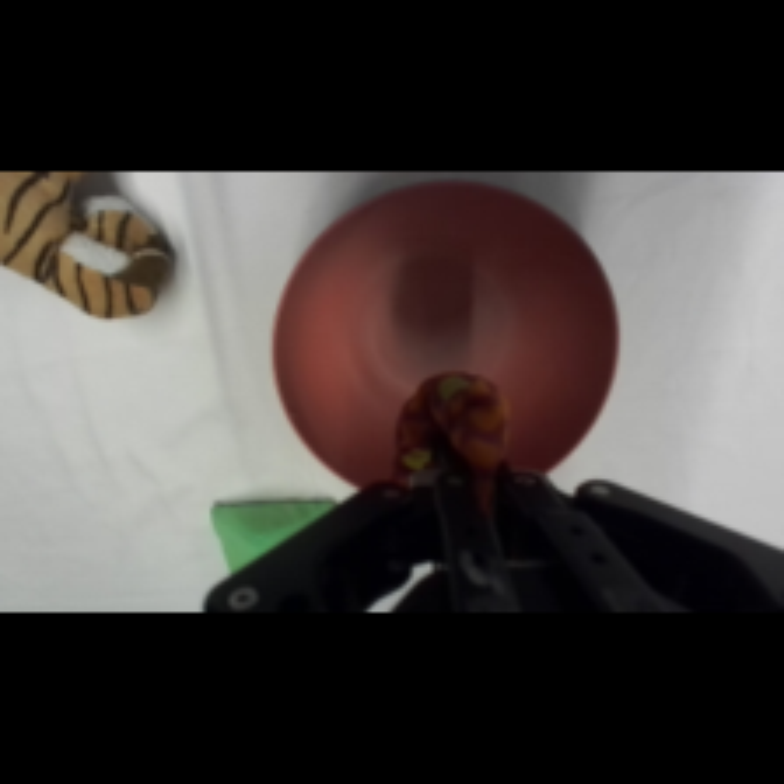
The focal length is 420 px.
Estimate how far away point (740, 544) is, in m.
0.09
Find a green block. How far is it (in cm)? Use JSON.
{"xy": [246, 533], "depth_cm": 31.7}
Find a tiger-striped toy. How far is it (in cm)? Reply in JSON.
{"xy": [103, 260], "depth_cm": 21.7}
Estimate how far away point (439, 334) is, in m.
0.26
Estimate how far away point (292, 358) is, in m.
0.23
